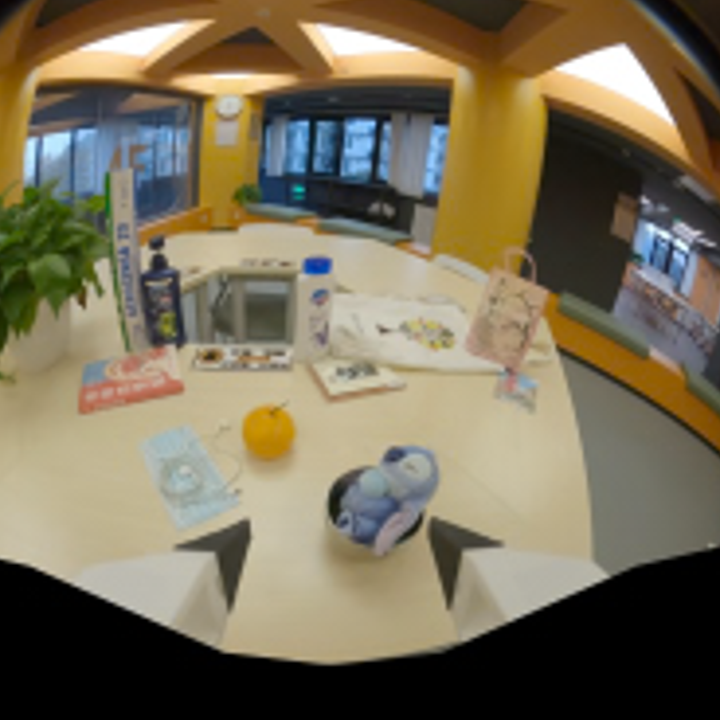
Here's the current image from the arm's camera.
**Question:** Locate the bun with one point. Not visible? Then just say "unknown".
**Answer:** unknown

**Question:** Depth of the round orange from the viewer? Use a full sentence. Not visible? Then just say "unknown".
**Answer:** The round orange is at a depth of 42.5 centimeters.

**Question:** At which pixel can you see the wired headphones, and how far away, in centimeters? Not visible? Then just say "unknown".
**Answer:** (181, 475), 38.9 centimeters

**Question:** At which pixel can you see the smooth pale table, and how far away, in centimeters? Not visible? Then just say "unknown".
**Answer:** (72, 487), 31.9 centimeters

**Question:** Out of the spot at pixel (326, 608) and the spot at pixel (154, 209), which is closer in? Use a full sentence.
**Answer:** For the spot at pixel (326, 608) versus the spot at pixel (154, 209), closer to the camera is the spot at pixel (326, 608).

